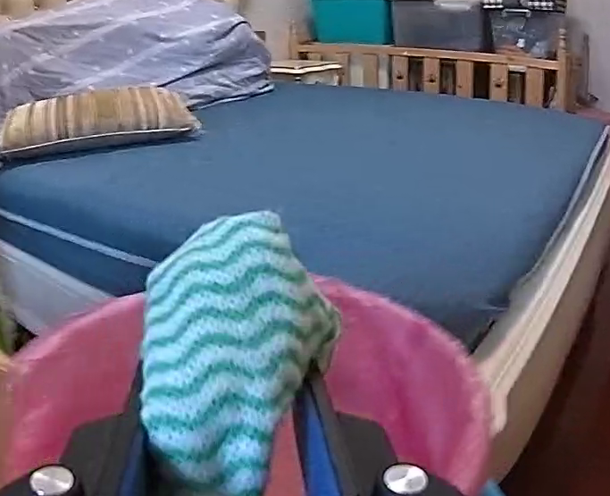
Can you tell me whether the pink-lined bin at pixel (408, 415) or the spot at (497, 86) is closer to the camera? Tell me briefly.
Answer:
The pink-lined bin at pixel (408, 415) is nearer the lens.
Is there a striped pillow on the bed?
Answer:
Yes, there is.
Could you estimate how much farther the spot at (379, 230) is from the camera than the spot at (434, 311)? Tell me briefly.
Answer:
About 18.0 centimetres further away.
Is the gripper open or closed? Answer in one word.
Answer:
Closed
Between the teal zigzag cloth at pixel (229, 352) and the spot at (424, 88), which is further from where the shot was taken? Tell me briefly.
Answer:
The spot at (424, 88), it's more distant.
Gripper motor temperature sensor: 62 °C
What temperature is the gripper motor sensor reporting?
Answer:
The gripper motor sensor is reporting 62 °C.
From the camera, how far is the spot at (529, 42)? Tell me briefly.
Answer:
265.3 centimetres from the camera.
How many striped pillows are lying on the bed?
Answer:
One pillow.
